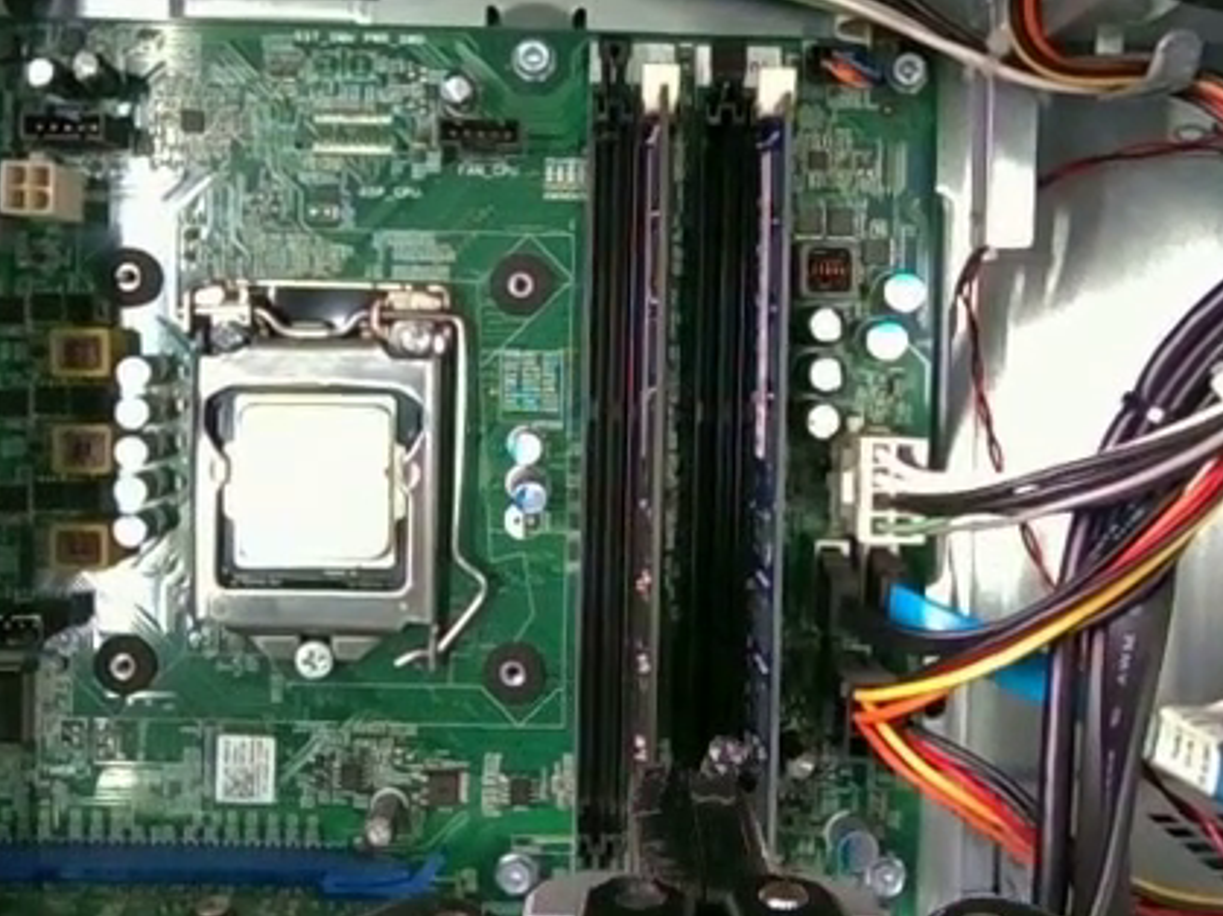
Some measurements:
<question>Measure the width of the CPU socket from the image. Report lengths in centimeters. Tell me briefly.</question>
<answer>Approximately 4.7cm.</answer>
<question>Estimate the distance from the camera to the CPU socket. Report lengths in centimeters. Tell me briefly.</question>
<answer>About 21.8cm.</answer>
